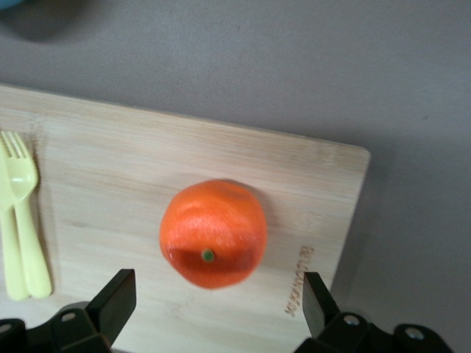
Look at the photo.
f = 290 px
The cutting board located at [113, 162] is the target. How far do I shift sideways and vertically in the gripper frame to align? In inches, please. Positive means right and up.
(-3.5, 2.8)
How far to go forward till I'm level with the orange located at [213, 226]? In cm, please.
1.5
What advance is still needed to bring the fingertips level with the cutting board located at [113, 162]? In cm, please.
7.0
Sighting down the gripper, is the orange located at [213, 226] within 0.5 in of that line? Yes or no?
No
